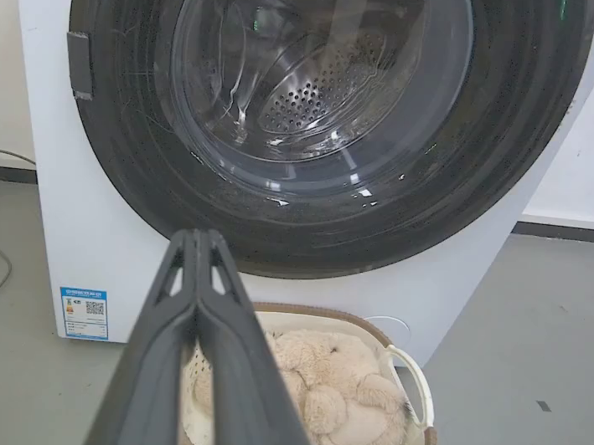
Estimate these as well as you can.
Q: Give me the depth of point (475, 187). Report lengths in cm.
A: Around 50.1 cm.
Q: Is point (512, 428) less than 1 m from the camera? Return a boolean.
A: true
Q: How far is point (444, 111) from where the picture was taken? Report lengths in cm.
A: 49.9 cm from the camera.
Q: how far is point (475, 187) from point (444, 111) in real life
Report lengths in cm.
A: I'd say 9.2 cm.
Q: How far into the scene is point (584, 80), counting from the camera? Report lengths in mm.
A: Maybe 493 mm.
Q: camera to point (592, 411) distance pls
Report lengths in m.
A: 0.799 m or so.
